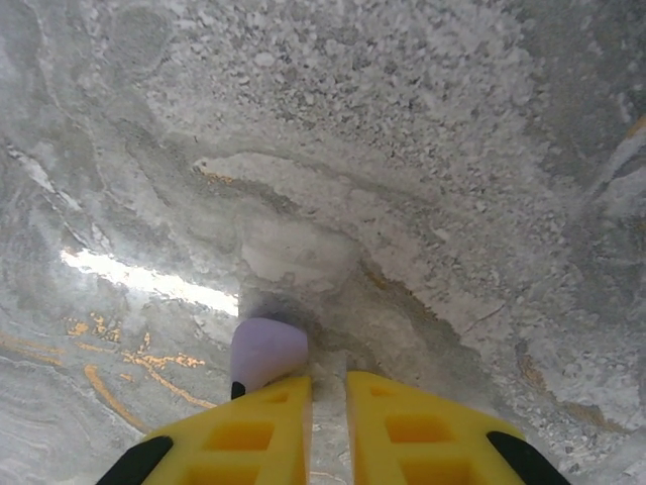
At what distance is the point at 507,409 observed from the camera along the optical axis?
0.096 metres

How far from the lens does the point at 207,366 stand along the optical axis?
0.313ft

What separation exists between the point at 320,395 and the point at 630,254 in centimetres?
7.5

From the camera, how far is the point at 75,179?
0.267 feet

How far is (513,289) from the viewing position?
8.5 cm

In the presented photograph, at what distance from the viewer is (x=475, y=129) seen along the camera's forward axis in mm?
74

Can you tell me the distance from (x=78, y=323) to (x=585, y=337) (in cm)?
11.8

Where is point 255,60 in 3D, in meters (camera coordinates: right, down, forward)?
(-0.013, -0.034, 0.072)

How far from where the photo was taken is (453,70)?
0.234ft

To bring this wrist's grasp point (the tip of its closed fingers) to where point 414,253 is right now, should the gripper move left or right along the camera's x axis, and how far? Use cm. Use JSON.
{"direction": "right", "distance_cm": 1.8}

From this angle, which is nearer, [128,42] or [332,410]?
[128,42]

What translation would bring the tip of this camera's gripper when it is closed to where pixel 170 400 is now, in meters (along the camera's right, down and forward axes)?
(-0.040, 0.005, 0.006)

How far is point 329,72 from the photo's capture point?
0.072 m

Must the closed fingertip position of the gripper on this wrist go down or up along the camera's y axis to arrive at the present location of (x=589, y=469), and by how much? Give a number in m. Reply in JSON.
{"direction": "down", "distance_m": 0.023}

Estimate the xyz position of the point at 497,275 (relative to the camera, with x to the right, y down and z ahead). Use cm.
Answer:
(3.7, 0.7, 8.4)

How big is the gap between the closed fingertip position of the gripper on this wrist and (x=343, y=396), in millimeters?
6

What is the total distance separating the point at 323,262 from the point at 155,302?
0.131 ft

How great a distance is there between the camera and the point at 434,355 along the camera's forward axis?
0.301 feet

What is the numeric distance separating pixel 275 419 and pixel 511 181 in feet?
0.209

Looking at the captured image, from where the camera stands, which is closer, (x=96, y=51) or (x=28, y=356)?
(x=96, y=51)

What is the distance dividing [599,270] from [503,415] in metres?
0.042

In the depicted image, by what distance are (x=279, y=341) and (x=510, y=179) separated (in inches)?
2.29

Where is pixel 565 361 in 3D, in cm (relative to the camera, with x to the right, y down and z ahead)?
(5.6, 2.7, 9.1)

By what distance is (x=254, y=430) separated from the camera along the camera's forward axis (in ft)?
0.233
